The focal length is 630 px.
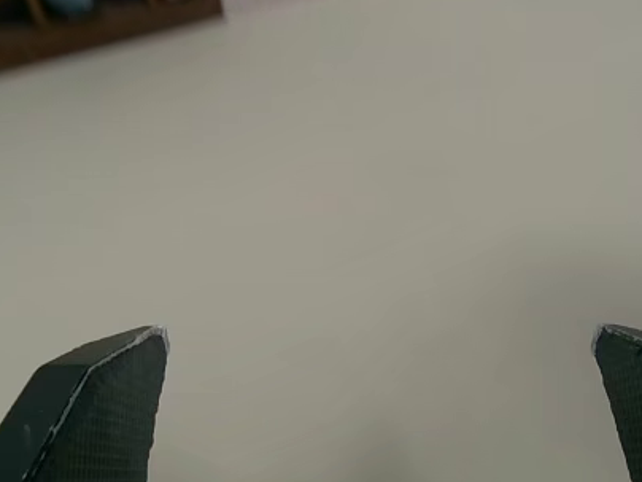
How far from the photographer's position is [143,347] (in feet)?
0.30

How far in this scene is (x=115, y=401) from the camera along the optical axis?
7.8 cm

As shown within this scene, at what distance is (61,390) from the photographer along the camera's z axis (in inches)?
2.73

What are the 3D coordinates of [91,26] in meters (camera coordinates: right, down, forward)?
(-0.156, -0.145, 0.438)

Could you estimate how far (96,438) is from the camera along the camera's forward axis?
7.1 cm

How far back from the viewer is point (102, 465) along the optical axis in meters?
0.07

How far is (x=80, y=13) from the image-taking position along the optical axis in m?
0.43

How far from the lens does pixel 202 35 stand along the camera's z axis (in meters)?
0.48

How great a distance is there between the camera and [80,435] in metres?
0.07

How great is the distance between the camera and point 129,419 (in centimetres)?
8.3

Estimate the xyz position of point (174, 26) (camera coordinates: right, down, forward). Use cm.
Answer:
(-10.9, -15.8, 47.8)
